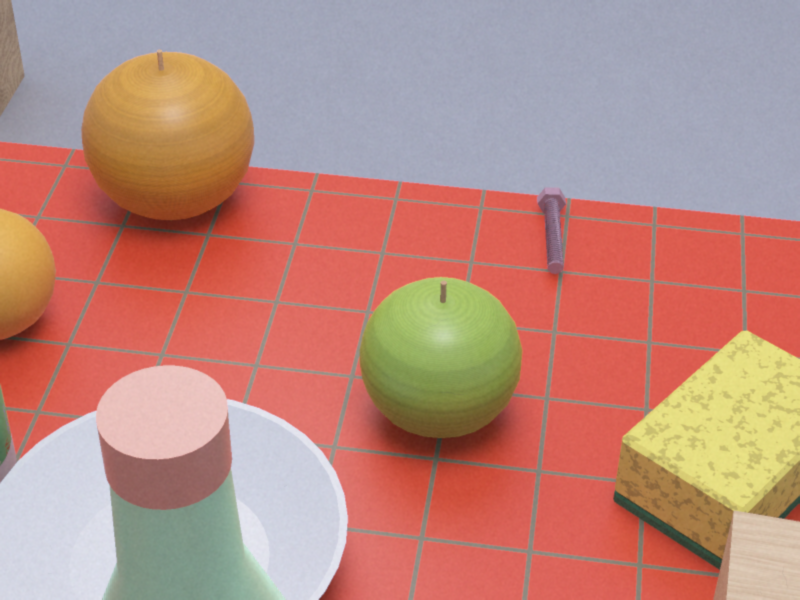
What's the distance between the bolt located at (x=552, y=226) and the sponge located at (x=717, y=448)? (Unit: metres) 0.185 meters
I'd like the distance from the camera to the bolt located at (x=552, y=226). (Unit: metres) 0.761 meters
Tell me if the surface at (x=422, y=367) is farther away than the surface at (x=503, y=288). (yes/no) no
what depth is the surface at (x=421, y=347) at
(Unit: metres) 0.625 meters
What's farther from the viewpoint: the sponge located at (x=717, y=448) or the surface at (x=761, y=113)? the surface at (x=761, y=113)
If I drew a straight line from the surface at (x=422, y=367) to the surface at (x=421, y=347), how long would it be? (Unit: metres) 0.008 meters
